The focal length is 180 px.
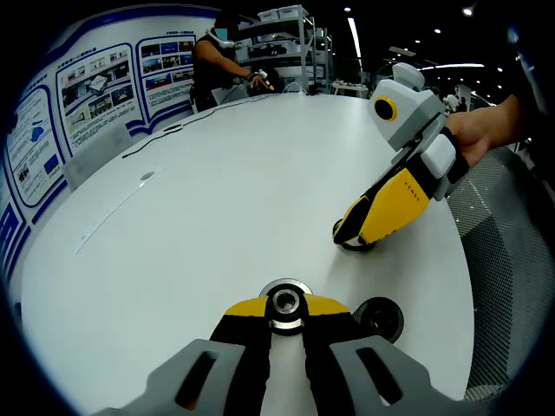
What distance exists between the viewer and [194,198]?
0.26 metres

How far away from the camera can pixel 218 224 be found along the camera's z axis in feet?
0.69

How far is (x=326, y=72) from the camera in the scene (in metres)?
2.72

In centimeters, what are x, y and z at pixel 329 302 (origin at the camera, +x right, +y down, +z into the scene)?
(2.7, 5.2, 9.4)

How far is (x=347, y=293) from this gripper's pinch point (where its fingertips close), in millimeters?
58

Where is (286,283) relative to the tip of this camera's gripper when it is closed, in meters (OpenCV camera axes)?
(-0.001, -0.004, 0.018)

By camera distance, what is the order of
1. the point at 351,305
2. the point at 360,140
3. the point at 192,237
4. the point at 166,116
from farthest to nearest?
1. the point at 166,116
2. the point at 360,140
3. the point at 192,237
4. the point at 351,305

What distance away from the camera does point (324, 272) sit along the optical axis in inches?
6.22

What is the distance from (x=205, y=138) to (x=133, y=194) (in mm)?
287

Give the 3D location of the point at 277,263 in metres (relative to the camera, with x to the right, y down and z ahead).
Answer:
(-0.004, 0.048, 0.168)

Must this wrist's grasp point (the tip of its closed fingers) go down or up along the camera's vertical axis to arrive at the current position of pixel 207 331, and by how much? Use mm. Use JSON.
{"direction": "down", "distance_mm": 39}

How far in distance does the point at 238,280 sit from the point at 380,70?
702.9cm

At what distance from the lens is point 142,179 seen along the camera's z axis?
332mm

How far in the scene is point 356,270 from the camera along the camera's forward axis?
15.6 centimetres

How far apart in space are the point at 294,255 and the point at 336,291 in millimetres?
54

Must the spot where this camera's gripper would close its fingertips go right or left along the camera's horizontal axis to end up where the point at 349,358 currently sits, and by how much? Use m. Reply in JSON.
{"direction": "right", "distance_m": 0.021}

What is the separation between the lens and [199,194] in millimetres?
263

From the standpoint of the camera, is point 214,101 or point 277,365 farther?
point 214,101

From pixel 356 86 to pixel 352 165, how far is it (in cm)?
613.2

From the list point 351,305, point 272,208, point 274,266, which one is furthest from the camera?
point 272,208

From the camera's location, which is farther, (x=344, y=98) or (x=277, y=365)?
(x=344, y=98)

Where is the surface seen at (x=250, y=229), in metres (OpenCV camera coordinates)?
(-0.036, 0.018, 0.203)

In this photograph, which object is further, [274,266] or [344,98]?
[344,98]

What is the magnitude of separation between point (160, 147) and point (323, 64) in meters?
3.39

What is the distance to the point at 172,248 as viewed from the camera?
0.609ft

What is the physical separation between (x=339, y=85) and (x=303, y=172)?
216.59 inches

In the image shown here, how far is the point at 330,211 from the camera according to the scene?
8.61 inches
